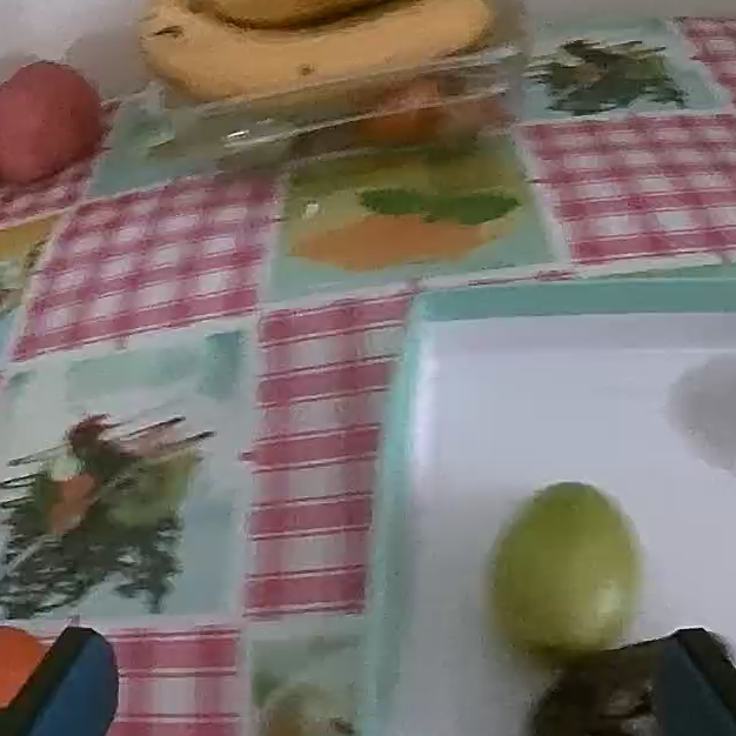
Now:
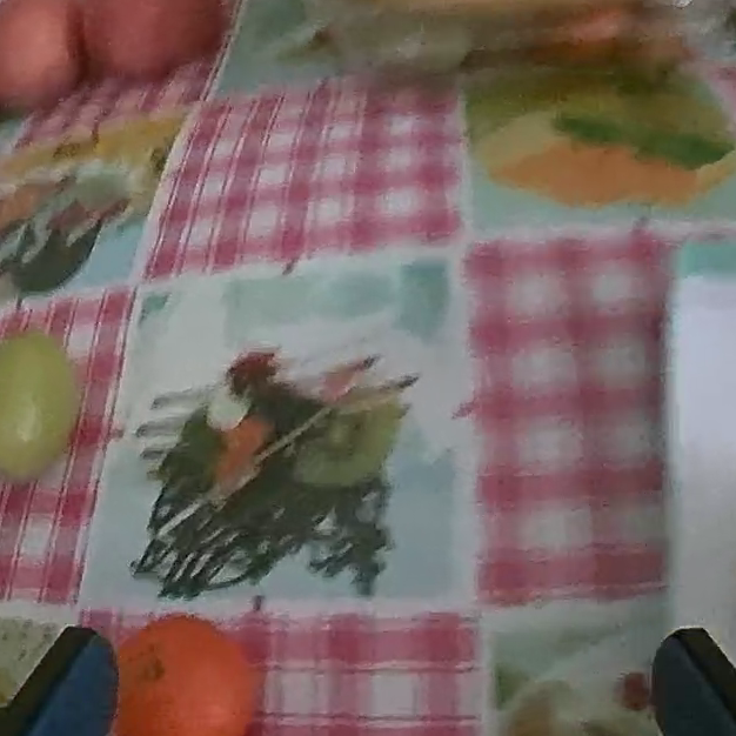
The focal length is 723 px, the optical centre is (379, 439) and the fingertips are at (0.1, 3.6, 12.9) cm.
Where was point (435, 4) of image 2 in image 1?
[250, 102]
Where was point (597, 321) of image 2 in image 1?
[367, 370]
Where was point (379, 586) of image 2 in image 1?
[166, 605]
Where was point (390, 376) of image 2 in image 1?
[190, 432]
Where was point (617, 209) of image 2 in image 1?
[398, 271]
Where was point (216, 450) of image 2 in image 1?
[53, 500]
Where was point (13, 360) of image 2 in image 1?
out of view
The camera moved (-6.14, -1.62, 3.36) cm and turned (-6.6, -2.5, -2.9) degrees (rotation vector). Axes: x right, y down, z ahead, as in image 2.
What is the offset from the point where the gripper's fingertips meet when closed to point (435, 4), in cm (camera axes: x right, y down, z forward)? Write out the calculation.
Match in image 1: (250, 102)
Lens distortion: too large to triangulate
Estimated depth ≈ 24.9 cm
Right of the camera ≈ 2.2 cm
Down from the camera ≈ -17.3 cm
Offset = (right, down, depth) - fingertips = (2.2, -17.3, 24.9) - (0.1, 3.6, 12.9) = (2.1, -20.9, 12.0) cm
Between the fingers? no
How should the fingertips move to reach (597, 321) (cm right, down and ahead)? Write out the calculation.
Match in image 1: (367, 370)
Lens distortion: small
Corrected for the turn = (367, 370) rotated by (6.6, 2.5, 2.9) degrees = (404, 285)
Parallax in x = 404 - 597 = -193 px
Pixels from centre = 404 - 379 = 25 px
Depth = (focal length × move right - pixels from centre × move ahead) / parallax = (723 × (-6.14) - 25 × 3.36) / (-193) = (-4439.22 - 84) / (-193) = -4523.22 / (-193) = 23.4 cm
Right of the camera ≈ 7.4 cm
Down from the camera ≈ -4.0 cm
Offset = (right, down, depth) - fingertips = (7.4, -4.0, 23.4) - (0.1, 3.6, 12.9) = (7.3, -7.6, 10.5) cm
Between the fingers? no
